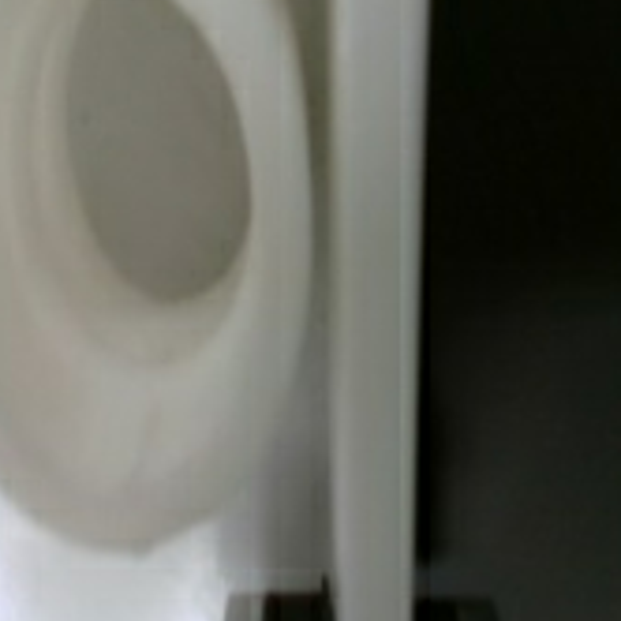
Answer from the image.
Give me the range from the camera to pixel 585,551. 9.4 cm
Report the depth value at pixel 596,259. 8.3 cm
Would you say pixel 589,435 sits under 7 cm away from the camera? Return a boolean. False
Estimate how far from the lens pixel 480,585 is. 9.4 cm
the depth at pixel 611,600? 9.6 cm
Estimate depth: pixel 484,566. 9.3 cm
